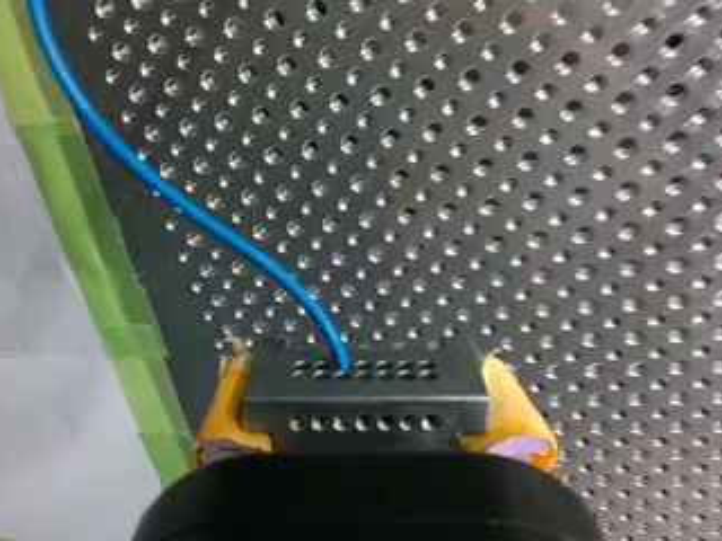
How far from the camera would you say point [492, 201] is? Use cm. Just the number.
32.7

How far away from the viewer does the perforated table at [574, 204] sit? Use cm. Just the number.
31.5

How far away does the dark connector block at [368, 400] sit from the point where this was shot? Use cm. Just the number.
11.2

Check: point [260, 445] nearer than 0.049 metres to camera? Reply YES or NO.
NO

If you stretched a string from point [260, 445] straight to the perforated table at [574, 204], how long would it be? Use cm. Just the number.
24.0

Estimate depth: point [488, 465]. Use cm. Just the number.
8.3

